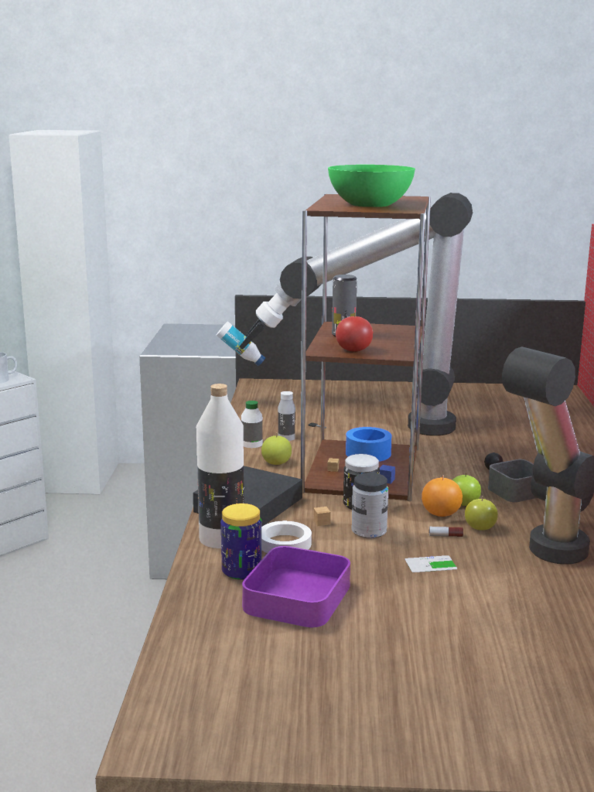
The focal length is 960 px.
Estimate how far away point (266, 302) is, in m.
2.520
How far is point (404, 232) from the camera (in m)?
2.332
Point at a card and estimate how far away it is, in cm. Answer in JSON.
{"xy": [431, 564], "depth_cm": 178.5}
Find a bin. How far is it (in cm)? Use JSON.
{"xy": [509, 485], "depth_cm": 204.7}
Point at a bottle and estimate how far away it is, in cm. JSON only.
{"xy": [237, 341], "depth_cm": 253.9}
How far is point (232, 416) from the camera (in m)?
1.788
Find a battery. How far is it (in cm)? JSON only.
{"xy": [445, 531], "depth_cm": 188.7}
